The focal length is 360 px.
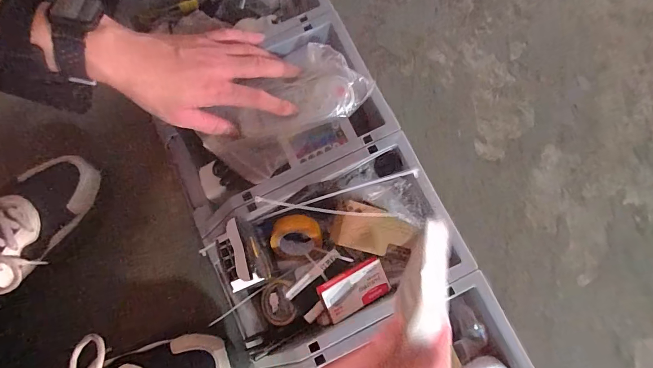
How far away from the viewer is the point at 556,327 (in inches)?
17.67

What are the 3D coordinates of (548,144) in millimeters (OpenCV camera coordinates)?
(307, -54, 494)

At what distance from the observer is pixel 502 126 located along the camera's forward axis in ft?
1.64

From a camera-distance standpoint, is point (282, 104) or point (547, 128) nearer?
point (282, 104)

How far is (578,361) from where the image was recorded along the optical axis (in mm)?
444

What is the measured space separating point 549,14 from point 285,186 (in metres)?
0.49

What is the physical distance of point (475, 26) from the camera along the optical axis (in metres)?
0.53

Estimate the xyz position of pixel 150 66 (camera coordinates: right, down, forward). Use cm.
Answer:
(-15.2, -10.1, 31.0)

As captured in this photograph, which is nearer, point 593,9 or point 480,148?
point 480,148

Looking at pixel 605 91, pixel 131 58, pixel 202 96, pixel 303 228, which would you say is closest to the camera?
pixel 131 58

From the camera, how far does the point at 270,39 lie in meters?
0.39

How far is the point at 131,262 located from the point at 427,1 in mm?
554

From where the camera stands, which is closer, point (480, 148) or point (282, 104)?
point (282, 104)

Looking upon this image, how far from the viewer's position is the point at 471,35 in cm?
52.9

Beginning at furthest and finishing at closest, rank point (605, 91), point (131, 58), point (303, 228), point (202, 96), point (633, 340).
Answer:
point (605, 91)
point (633, 340)
point (303, 228)
point (202, 96)
point (131, 58)

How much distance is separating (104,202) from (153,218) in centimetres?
6.6

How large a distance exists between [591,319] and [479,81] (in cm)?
34.1

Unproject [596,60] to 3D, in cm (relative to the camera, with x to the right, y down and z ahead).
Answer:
(39.4, -18.0, 52.3)

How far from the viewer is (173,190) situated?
477 mm

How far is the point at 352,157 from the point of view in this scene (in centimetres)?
36.6

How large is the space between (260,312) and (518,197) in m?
0.36

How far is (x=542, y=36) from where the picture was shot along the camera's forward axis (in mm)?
532

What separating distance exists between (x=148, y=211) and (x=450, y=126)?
1.390ft
